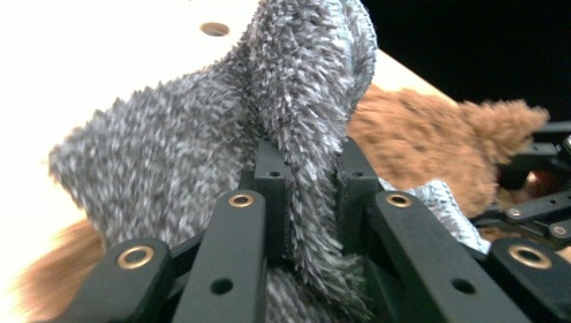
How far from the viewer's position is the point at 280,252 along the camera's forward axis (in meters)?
0.089

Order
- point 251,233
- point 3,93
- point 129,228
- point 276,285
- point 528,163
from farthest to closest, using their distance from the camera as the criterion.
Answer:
point 3,93, point 528,163, point 129,228, point 276,285, point 251,233

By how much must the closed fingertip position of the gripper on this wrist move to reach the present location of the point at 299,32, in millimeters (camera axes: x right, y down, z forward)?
(1, -43, 1)

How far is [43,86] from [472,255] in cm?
34.9

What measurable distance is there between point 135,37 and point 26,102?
15.3cm

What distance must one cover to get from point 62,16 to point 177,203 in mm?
382

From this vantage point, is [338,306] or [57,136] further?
[57,136]

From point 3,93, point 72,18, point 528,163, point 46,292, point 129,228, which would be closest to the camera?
point 129,228

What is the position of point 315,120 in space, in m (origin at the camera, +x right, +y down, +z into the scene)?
(0.010, -0.014, 0.097)

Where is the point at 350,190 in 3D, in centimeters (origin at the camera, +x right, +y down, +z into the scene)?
(1.9, 0.8, 8.4)

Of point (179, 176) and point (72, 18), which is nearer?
point (179, 176)

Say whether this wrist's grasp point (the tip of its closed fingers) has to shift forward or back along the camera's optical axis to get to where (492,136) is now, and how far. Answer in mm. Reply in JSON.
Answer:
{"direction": "forward", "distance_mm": 105}

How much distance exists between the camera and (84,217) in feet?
0.663

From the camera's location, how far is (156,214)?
0.110m

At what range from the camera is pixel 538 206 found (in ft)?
0.625

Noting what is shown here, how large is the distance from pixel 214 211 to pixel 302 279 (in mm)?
34

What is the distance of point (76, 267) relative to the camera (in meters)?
0.181

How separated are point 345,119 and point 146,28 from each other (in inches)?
14.74

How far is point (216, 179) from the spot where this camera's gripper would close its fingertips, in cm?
3.6

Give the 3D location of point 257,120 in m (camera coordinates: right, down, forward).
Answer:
(-0.012, -0.018, 0.129)

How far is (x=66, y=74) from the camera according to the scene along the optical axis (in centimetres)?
28.8

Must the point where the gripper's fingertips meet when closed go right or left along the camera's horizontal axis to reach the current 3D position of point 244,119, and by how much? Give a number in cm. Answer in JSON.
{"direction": "left", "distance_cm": 2.4}

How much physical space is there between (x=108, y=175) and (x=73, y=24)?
33.6 cm

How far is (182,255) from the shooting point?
72 mm

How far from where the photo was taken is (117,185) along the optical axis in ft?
0.382

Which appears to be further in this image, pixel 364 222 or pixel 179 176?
pixel 179 176

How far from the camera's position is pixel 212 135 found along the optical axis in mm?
131
